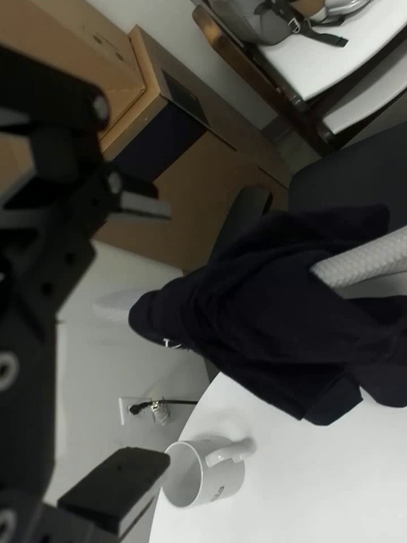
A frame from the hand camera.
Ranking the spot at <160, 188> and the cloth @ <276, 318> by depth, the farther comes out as the spot at <160, 188>.
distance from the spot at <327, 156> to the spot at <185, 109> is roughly 0.392 m
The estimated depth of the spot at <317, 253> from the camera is 0.281 m.
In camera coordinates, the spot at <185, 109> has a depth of 1.091 m.
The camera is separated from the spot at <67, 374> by 1.068 m.
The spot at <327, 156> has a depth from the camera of 1.058 m.
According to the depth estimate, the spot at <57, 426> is 0.987 m from the camera.
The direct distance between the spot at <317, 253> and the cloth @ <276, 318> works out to 0.053 m.
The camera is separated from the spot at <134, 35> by 1.158 m.
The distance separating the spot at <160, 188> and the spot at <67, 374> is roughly 0.588 m.
